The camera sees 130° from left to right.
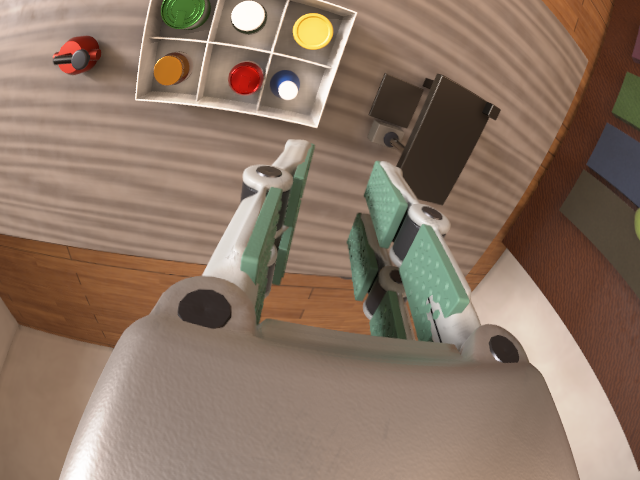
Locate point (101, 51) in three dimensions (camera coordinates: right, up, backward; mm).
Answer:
(-380, 328, -304)

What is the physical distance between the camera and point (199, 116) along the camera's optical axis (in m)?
0.437

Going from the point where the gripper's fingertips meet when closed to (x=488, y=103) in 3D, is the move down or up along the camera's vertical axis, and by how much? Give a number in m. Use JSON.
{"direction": "up", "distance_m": 0.182}

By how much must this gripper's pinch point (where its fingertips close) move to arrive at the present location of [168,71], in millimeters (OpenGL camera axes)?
(-231, 239, -195)

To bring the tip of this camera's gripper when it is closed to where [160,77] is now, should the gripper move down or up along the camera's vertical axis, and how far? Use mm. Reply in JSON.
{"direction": "up", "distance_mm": 232}

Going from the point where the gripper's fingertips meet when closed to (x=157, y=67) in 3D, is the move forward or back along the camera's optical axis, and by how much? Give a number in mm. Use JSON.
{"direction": "forward", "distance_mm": 186}

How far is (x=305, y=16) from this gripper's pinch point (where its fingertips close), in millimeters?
371

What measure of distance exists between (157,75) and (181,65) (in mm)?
41

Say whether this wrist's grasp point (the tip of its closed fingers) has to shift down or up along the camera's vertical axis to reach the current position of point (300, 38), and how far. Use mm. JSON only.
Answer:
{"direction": "up", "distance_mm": 289}

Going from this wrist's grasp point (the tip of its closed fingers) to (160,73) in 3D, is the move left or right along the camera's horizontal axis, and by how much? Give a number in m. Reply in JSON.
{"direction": "left", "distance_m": 0.244}

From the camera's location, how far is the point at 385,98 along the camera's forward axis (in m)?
0.472

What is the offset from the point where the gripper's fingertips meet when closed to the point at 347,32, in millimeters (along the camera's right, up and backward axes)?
(35, 296, -209)

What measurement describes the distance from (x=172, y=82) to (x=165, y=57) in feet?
0.139

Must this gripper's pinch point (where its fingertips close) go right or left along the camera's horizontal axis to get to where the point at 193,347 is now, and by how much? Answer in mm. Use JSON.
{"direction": "left", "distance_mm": 22}

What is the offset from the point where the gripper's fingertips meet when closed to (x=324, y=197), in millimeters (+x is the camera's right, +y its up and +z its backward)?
(4, 80, -473)

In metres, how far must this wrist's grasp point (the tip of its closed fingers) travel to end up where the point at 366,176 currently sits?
0.483

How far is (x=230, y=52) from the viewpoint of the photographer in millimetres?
374

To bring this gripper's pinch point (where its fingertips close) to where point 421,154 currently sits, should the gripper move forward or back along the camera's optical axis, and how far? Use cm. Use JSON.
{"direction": "forward", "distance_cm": 23.5}

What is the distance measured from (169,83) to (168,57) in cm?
4.2

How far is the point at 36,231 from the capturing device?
47.3 centimetres
